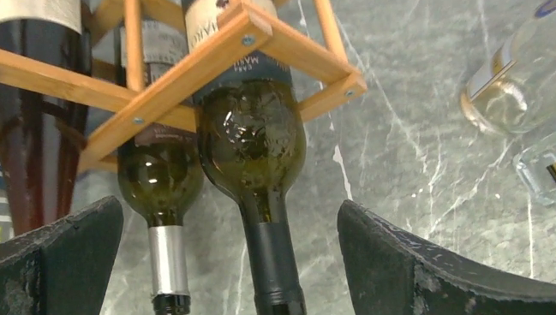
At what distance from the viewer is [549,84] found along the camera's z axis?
367mm

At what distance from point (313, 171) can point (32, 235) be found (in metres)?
0.338

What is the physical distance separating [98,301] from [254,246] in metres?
0.115

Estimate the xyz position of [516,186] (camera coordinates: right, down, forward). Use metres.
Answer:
(0.263, 0.032, 0.433)

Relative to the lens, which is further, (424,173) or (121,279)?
(424,173)

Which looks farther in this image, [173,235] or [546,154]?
[546,154]

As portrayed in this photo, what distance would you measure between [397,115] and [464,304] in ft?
1.346

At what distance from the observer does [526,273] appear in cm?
39.5

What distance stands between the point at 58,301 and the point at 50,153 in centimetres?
18.4

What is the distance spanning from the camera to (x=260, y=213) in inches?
9.05

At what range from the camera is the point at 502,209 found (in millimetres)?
420

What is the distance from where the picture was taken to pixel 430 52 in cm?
49.5

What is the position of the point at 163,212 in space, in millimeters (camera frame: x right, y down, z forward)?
(-93, 45, 292)

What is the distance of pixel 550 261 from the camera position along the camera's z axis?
15.86 inches

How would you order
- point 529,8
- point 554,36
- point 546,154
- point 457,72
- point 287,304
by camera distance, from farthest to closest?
point 529,8 → point 457,72 → point 546,154 → point 554,36 → point 287,304

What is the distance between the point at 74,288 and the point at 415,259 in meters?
0.094

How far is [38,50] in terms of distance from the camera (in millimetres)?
241

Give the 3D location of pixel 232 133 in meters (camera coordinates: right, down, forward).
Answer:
(-0.029, -0.015, 0.231)

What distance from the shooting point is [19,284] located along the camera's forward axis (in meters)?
0.077

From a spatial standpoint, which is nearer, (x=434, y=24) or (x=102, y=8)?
(x=102, y=8)

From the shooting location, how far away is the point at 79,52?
26.7 cm

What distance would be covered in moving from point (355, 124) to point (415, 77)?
10.8 centimetres

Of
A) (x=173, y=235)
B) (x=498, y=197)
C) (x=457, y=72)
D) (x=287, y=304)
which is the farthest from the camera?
(x=457, y=72)
